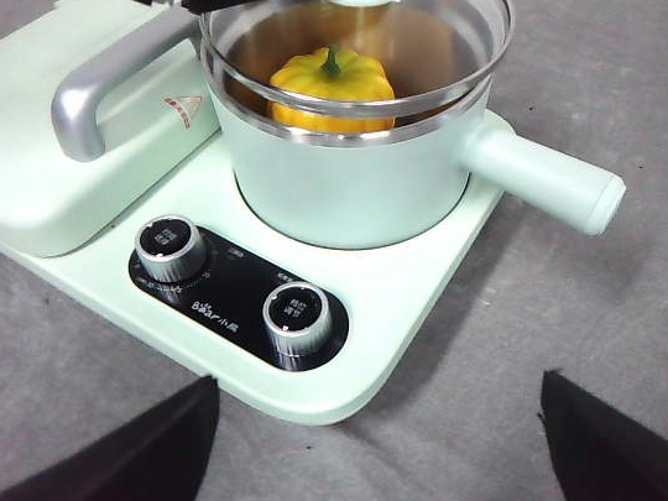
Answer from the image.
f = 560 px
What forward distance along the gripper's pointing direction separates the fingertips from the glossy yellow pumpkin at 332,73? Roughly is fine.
I'd say 25 cm.
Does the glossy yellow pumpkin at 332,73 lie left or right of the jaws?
Left, as far as I can tell.
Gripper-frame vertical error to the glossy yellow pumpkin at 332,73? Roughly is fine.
The gripper should go 5 cm up.
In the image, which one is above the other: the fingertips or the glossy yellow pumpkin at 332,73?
The glossy yellow pumpkin at 332,73 appears above the fingertips in the image.
